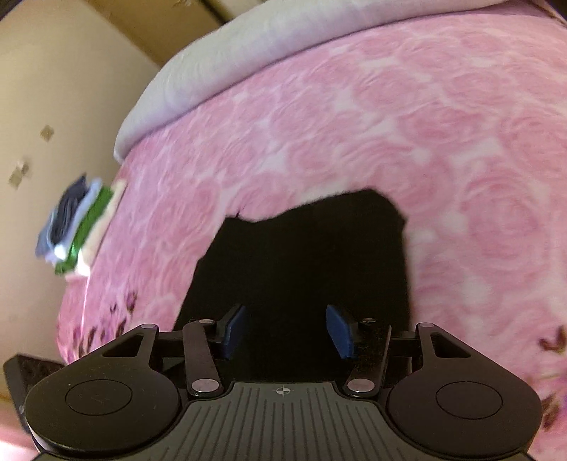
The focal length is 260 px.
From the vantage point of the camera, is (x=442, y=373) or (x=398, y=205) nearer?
(x=442, y=373)

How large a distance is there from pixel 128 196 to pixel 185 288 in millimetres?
498

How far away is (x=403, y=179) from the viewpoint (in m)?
0.24

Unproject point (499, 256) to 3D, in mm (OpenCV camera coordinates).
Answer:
(167, 9, 156)

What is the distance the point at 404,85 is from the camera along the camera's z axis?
12.14 inches

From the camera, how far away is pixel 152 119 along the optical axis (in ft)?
2.48

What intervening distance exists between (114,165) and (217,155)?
1673 millimetres

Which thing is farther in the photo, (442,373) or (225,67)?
(225,67)

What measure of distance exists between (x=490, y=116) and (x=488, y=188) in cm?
11.8

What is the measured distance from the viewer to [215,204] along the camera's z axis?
15.31 inches

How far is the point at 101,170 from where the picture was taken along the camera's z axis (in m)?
1.52

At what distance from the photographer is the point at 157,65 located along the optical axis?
70.21 inches

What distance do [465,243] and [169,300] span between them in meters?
0.35

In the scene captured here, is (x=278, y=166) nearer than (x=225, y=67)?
Yes

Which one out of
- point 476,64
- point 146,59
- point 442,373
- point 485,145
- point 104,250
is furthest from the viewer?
point 146,59

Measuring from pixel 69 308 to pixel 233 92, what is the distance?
2.450ft

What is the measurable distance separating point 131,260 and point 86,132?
65.56 inches

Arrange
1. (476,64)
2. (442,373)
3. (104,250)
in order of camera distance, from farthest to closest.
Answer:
(104,250) → (476,64) → (442,373)

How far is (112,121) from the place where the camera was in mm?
1549

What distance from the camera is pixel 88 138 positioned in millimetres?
1391

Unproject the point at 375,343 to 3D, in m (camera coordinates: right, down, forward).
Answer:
(0.029, 0.031, 0.077)

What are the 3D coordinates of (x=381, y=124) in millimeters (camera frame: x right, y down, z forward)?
(123, -153, 295)

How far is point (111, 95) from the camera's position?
1494 mm
